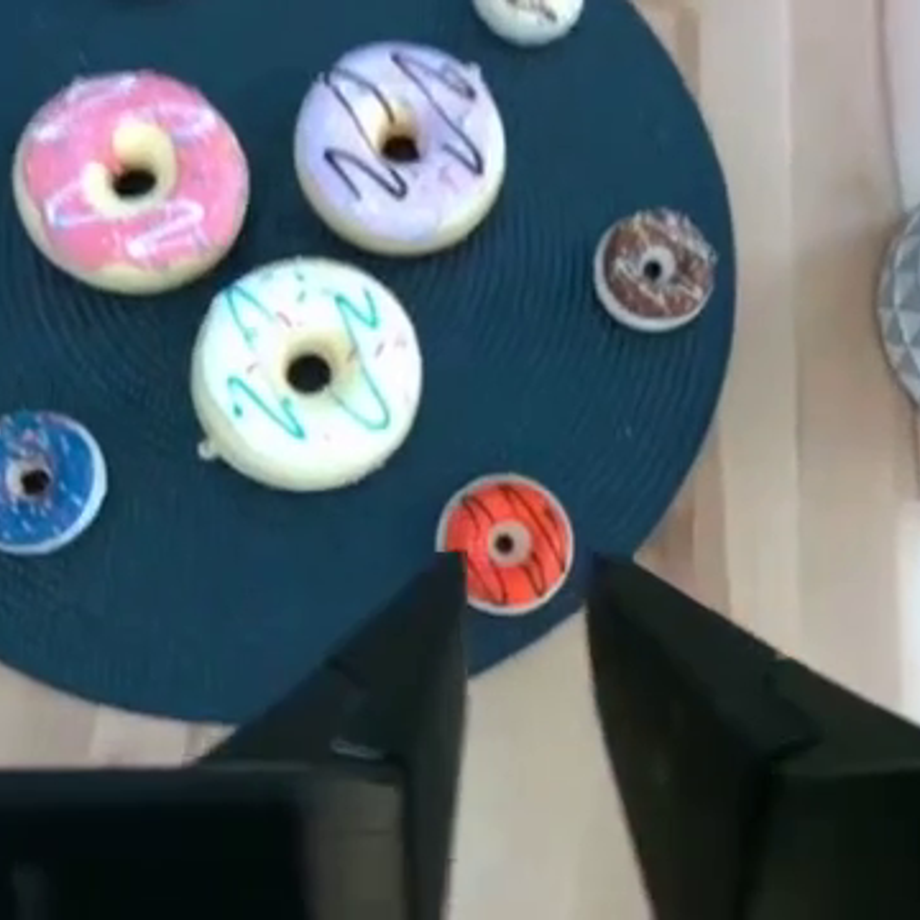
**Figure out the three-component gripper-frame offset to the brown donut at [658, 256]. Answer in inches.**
2.7 to the right, 0.5 up and 9.6 forward

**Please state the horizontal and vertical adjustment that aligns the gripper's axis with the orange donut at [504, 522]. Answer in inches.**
0.2 to the right and 2.9 down

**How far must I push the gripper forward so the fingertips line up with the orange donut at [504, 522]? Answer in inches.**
7.0

